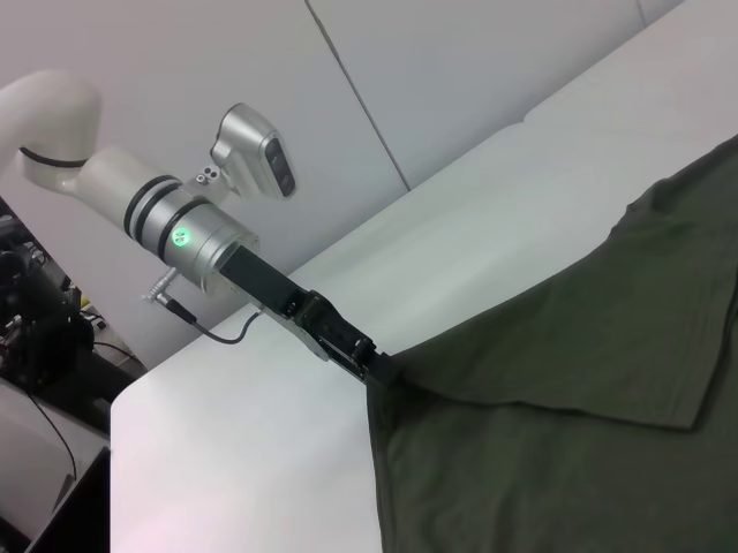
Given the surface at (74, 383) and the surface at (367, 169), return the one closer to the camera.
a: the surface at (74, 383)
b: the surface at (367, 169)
b
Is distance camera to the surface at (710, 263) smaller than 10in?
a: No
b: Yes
a
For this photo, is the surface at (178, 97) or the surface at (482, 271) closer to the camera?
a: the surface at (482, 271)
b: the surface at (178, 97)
a
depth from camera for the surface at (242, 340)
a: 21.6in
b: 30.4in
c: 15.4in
b
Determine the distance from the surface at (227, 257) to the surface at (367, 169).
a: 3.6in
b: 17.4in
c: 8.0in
b
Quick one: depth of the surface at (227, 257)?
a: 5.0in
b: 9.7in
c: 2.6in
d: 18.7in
d
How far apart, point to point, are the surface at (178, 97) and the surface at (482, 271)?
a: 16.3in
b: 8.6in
a
